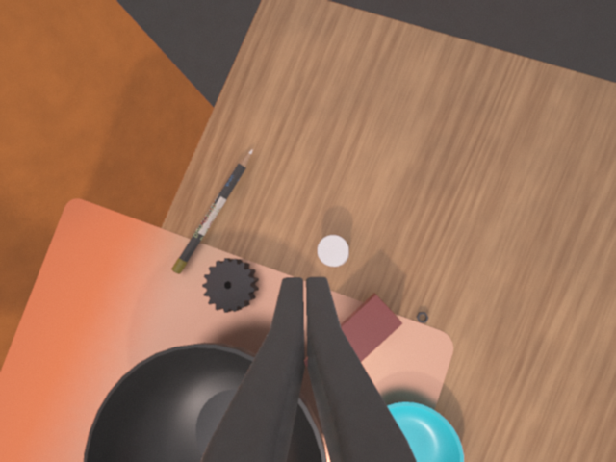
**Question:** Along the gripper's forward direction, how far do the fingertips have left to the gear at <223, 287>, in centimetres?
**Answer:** 20.2cm.

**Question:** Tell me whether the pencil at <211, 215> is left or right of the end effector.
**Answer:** Left.

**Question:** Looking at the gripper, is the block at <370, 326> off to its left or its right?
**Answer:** Right.

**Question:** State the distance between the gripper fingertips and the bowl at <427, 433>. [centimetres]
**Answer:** 28.3cm.

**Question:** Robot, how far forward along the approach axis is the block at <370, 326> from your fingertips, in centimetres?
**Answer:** 15.1cm.

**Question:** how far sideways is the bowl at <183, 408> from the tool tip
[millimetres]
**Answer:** 118mm to the left.

